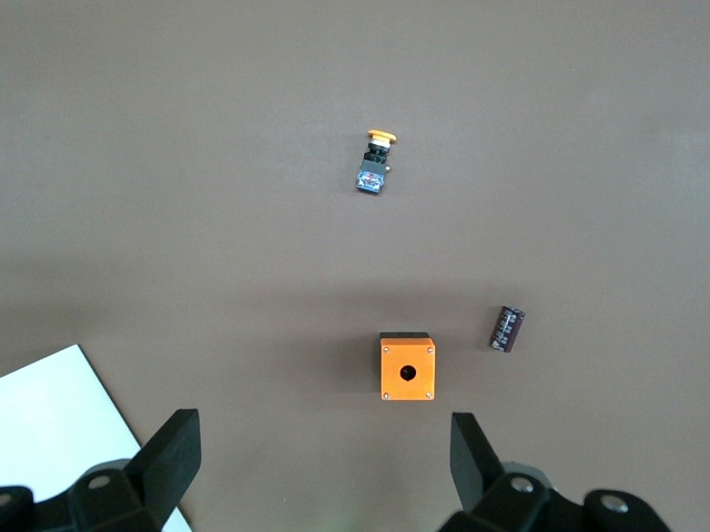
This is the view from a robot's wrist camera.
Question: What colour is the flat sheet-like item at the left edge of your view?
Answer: It is white.

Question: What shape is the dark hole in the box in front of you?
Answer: Round

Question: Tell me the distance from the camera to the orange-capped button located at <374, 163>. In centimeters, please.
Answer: 57.2 cm

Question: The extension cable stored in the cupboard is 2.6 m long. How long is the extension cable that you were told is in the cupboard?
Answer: 2.6 m

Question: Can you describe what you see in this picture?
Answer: I see an orange box with a hole in it, a small part with an orange-yellow cap, a small dark cylinder and part of a white sheet on a grey surface, with two black gripper fingers at the bottom.

